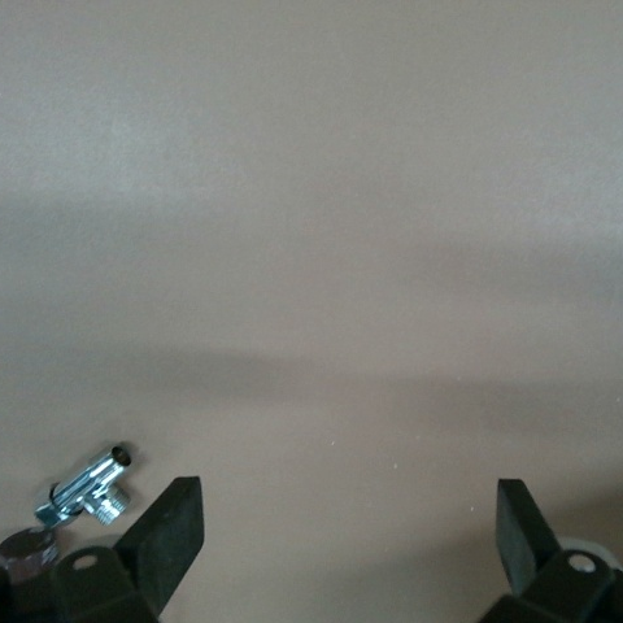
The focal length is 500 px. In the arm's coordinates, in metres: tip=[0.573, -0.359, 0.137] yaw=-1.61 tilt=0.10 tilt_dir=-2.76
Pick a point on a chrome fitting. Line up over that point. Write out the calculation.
Chrome fitting: pixel (92, 492)
Where the gripper would land: (353, 377)
Error right in the picture ≈ -0.158 m
Error up in the picture ≈ -0.063 m
Picture right, in the arm's axes = (cos(yaw), sin(yaw)) = (cos(-1.61), sin(-1.61)) = (-0.039, -0.999)
Picture up, in the arm's axes = (-sin(yaw), cos(yaw)) = (0.999, -0.039)
Move = error right · picture right + error up · picture up = -0.158 · (-0.039, -0.999) + (-0.063) · (0.999, -0.039) = (-0.057, 0.160) m
Target = tip + move = (0.573, -0.359) + (-0.057, 0.160) = (0.516, -0.199) m
Distance to move = √((-0.057)² + 0.160²) = 0.170 m
Already lined up (within 0.02 m)? 0.170 ≥ 0.02, so no
